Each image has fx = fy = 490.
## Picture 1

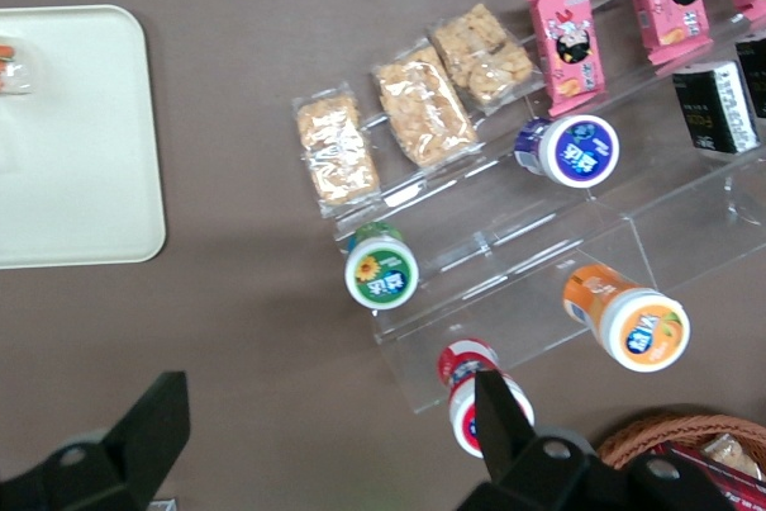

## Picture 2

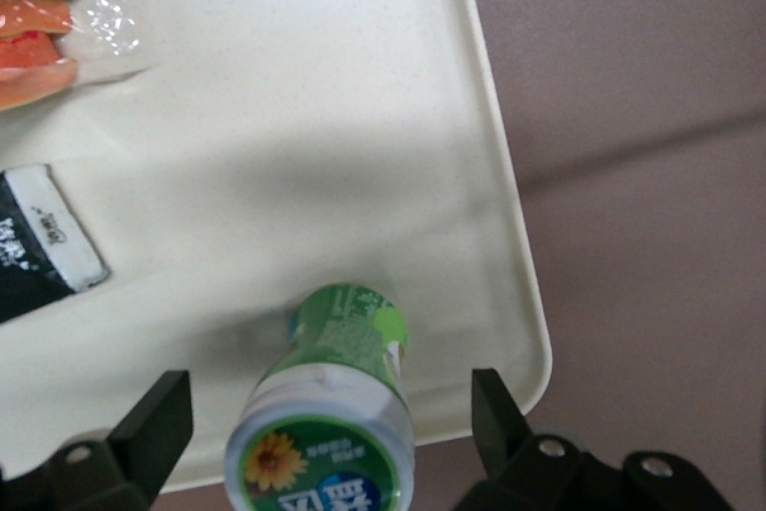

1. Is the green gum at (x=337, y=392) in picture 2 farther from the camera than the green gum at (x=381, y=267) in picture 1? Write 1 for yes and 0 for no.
0
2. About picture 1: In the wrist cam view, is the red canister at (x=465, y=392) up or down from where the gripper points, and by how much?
down by 0.095 meters
